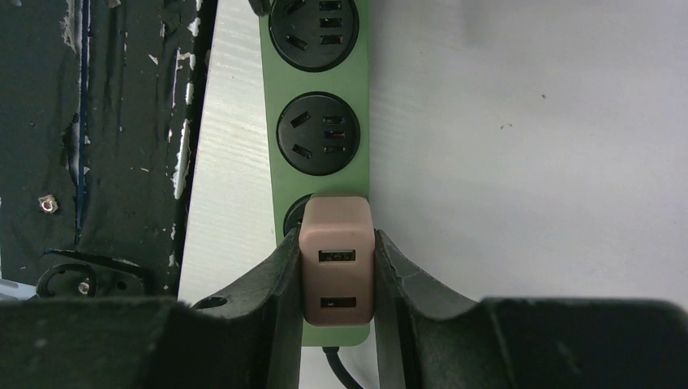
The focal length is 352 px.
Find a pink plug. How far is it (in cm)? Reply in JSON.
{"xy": [336, 259], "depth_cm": 11.9}
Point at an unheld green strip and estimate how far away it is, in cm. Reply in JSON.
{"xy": [316, 86], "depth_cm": 14.8}
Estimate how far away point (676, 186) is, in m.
0.181
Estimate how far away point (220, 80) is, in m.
0.188
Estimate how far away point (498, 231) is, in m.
0.195
